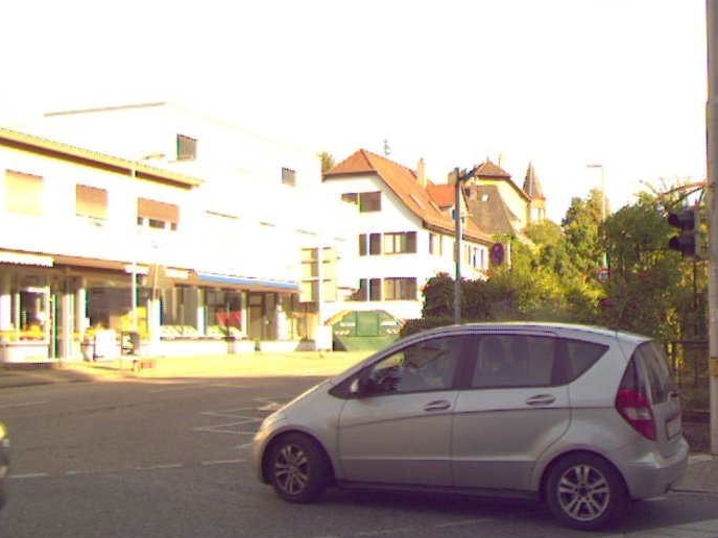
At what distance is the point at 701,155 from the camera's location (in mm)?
11598

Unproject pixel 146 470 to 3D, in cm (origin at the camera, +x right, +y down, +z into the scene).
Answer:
(-216, 202, 1093)

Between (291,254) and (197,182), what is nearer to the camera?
(197,182)

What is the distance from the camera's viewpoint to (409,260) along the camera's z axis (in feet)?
227

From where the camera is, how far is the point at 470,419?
26.7 ft

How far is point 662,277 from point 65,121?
33.5 metres

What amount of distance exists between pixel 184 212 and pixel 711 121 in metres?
33.1

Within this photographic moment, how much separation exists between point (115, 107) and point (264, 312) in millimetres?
15062

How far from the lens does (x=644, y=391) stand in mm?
7743

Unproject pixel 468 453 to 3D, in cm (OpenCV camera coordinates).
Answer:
(88, 142, 812)

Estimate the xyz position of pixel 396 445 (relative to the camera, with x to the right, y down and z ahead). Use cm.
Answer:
(32, 139, 840)

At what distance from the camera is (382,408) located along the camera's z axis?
8523 millimetres

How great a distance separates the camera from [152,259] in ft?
133

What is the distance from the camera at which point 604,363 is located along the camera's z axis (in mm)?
8056

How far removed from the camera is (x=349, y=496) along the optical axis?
9.10m

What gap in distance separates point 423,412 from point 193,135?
128ft

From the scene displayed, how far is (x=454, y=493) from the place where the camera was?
821 cm

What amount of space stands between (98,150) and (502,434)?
103ft

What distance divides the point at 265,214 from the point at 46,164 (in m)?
14.1

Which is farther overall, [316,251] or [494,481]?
[316,251]

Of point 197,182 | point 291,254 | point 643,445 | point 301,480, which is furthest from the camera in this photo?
point 291,254

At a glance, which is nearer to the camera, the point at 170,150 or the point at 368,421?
the point at 368,421

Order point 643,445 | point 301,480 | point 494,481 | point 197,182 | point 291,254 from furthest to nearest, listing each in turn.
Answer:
point 291,254, point 197,182, point 301,480, point 494,481, point 643,445
